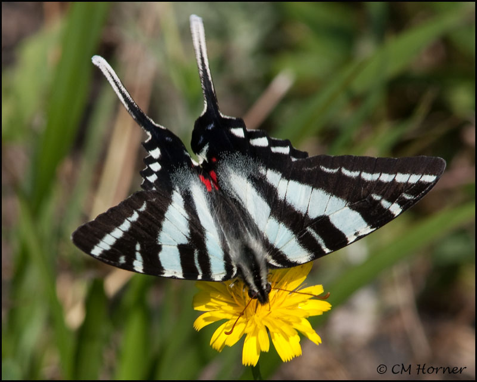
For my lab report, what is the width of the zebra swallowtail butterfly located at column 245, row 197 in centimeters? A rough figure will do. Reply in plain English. 7 cm wide.
